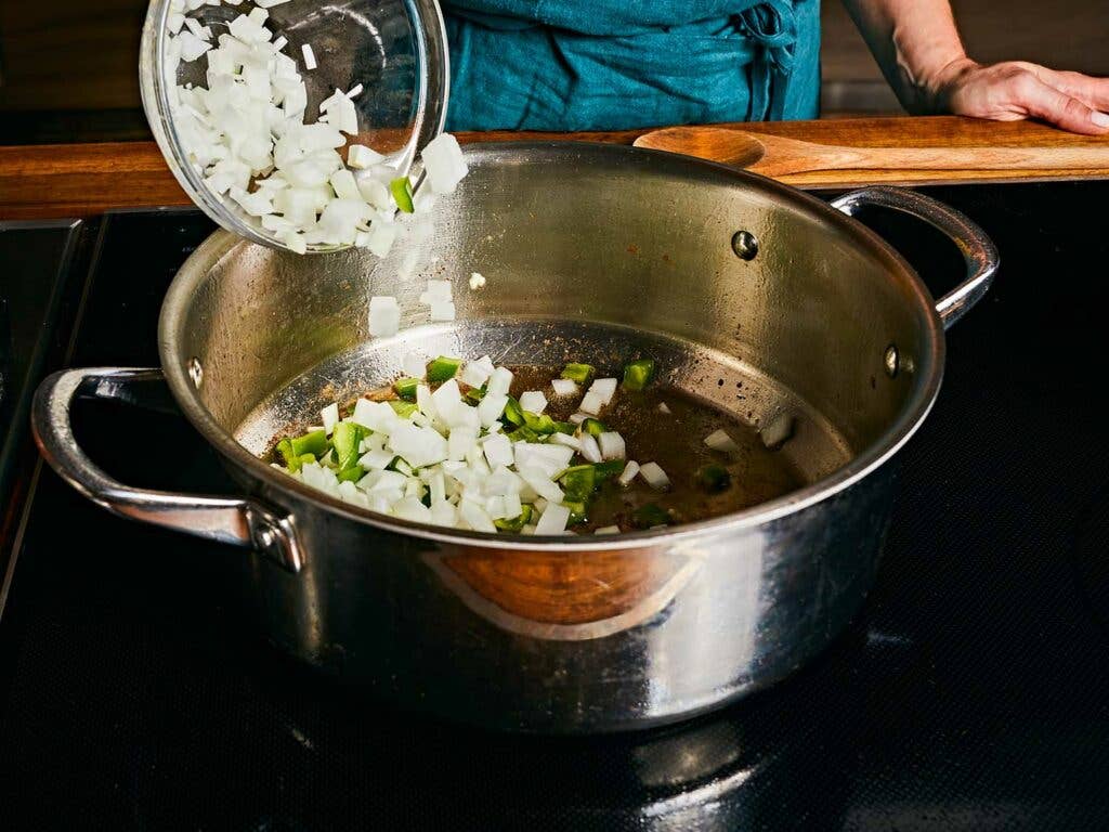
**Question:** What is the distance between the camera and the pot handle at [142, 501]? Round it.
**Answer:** 65 cm

